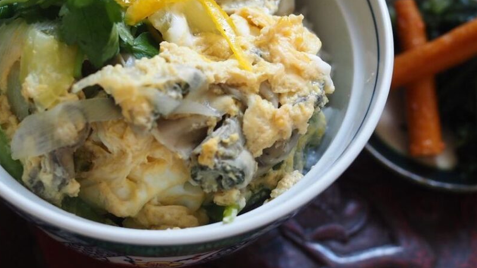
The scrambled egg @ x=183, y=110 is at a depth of 251 mm.
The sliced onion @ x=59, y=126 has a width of 12 mm.
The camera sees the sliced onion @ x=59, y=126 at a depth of 248 mm.
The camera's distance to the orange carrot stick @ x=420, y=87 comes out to 357 mm.
